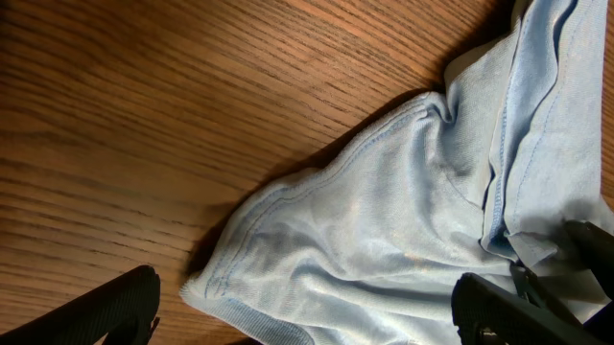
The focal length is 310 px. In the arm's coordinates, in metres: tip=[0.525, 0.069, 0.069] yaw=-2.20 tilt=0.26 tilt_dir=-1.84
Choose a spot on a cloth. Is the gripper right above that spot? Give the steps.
Cloth: at (444, 197)
Spot straight below the gripper: (273, 192)
Offset right in the image ≈ 0.091 m
Offset up in the image ≈ -0.006 m
Image right, in the arm's axes = (cos(yaw), sin(yaw)) = (cos(-2.20), sin(-2.20)) = (-0.589, -0.808)
Image up, in the arm's axes = (-sin(yaw), cos(yaw)) = (0.808, -0.589)
Move = offset right · image right + offset up · image up = 0.091 · (-0.589, -0.808) + (-0.006) · (0.808, -0.589) = (-0.058, -0.070) m
Target = tip + move = (0.525, 0.069) + (-0.058, -0.070) = (0.467, -0.001) m
Distance to move = √((-0.058)² + (-0.070)²) = 0.091 m
Lined up (within 0.02 m)? 0.091 ≥ 0.02, so no
